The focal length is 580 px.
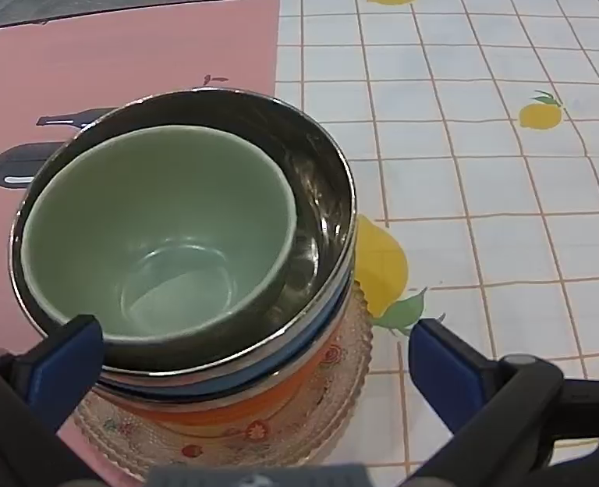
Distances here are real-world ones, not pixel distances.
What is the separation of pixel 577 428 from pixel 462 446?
31 millimetres

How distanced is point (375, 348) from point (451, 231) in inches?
3.51

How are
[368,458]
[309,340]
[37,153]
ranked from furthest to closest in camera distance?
[37,153], [368,458], [309,340]

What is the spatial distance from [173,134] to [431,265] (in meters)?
0.176

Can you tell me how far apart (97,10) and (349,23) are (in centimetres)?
103.3

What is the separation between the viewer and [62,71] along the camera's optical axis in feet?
1.497

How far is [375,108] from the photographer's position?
0.405 m

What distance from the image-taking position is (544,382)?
8.7 cm

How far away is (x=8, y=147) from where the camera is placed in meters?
0.398

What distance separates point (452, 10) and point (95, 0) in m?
1.136

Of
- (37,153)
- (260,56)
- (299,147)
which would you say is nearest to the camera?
(299,147)

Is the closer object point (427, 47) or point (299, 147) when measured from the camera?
point (299, 147)

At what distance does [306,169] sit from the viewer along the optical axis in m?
0.202

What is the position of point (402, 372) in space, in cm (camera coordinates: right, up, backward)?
(5.1, -6.5, -28.5)

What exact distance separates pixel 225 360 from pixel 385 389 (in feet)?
0.478

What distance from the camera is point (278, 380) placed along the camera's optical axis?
0.183 metres

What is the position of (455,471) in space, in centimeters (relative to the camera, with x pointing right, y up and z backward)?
(1.9, -2.8, -6.6)

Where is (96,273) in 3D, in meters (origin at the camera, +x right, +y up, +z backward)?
(-0.072, -0.012, -0.200)

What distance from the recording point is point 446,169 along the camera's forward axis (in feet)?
1.203

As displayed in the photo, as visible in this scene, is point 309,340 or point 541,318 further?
point 541,318

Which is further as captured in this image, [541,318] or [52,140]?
[52,140]

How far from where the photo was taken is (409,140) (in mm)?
384

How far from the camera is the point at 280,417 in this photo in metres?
0.240
